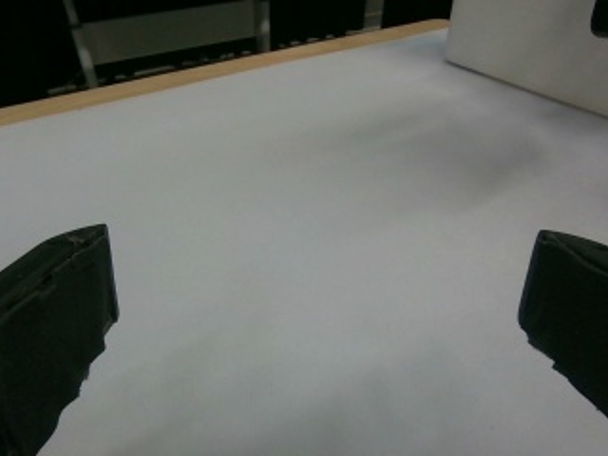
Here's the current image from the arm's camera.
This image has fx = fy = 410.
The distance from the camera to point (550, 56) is 382 mm.
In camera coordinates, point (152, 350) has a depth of 179 mm.
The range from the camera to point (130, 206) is 258 mm.
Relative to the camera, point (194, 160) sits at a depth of 303 mm.
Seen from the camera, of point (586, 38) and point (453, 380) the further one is point (586, 38).
